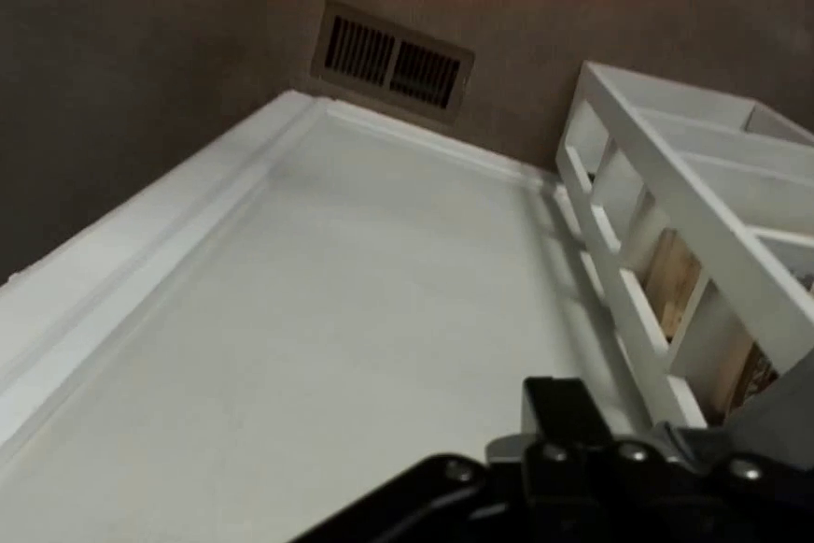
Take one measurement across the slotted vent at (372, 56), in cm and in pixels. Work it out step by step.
Real span ≈ 28.1 cm
Edges: (320, 37), (463, 89)
Span in pixels = √((463 − 320)² + (89 − 37)²) = 152 px
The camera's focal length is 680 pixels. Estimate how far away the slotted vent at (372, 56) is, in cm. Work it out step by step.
Distance = focal length × real span / span in pixels = 680 × 28.1 / 152 = 125.7 cm
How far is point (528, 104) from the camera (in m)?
1.310
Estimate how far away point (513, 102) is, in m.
1.309
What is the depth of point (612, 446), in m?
0.132
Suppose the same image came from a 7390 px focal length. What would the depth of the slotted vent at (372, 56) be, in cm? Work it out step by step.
Distance = focal length × real span / span in pixels = 7390 × 28.1 / 152 = 1366.2 cm
